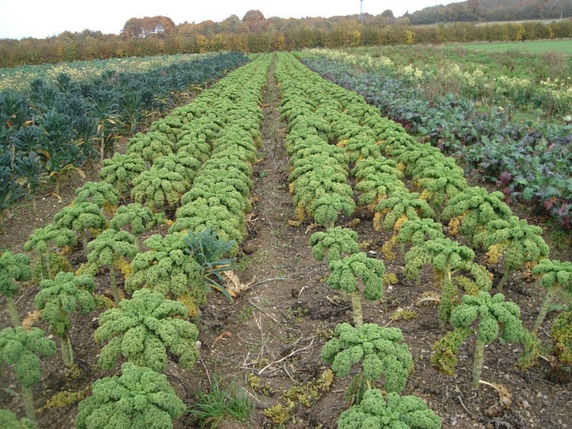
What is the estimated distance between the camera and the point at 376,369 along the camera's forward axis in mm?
2979

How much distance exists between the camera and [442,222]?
6.83 meters

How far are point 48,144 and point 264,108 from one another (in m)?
9.27

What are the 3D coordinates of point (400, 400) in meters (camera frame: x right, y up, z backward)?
(0.74, -1.20, -2.75)

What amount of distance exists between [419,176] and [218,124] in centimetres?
579

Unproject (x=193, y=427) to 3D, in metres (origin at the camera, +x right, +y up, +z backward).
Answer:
(-0.77, -1.77, -3.53)

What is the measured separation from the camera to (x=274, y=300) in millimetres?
5180

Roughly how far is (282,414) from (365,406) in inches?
43.4

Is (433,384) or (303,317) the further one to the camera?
(303,317)

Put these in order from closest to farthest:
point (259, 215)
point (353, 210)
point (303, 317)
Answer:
point (303, 317) → point (353, 210) → point (259, 215)

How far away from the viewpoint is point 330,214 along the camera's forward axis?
5.65 m

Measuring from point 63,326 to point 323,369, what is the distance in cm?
238

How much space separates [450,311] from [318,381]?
1.40 meters

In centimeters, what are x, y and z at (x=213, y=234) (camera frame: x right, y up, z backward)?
(-78, -22, -456)

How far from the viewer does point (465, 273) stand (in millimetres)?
5312

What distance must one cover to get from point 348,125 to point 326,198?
4.29 meters

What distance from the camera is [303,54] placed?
4309 centimetres

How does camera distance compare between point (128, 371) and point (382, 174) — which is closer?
point (128, 371)

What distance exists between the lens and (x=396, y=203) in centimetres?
556

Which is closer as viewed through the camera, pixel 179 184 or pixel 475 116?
pixel 179 184

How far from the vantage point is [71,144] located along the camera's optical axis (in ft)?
27.3

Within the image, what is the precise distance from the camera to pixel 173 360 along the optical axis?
13.5 ft

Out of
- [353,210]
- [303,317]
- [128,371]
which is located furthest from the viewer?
[353,210]
